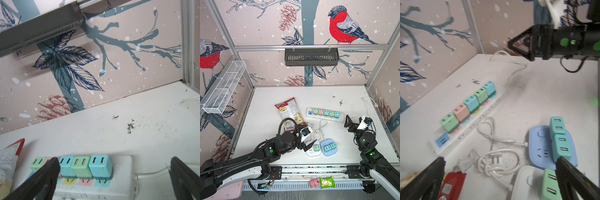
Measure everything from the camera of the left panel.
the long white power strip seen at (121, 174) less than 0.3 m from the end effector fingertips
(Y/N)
Y
